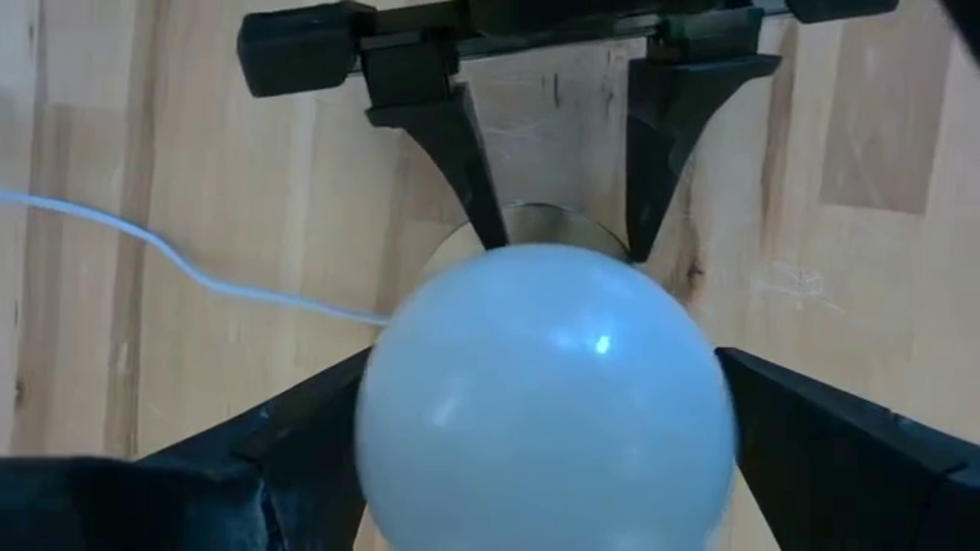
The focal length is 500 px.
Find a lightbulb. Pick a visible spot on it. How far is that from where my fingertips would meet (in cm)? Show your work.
Where the fingertips would meet: pixel (540, 367), depth ≈ 11.0 cm
Lightbulb: pixel (542, 400), depth ≈ 7.2 cm
Ahead = object depth − fingertip depth = 7.2 − 11.0 = -3.8 cm
Right of the fingertips ≈ -0.3 cm
Down from the fingertips ≈ -0.2 cm
Straight-line distance = √(ahead² + right² + down²) = √((-3.8)² + (-0.3)² + (-0.2)²) = 3.8 cm
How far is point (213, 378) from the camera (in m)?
0.225
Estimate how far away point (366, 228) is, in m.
0.219
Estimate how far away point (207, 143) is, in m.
0.220
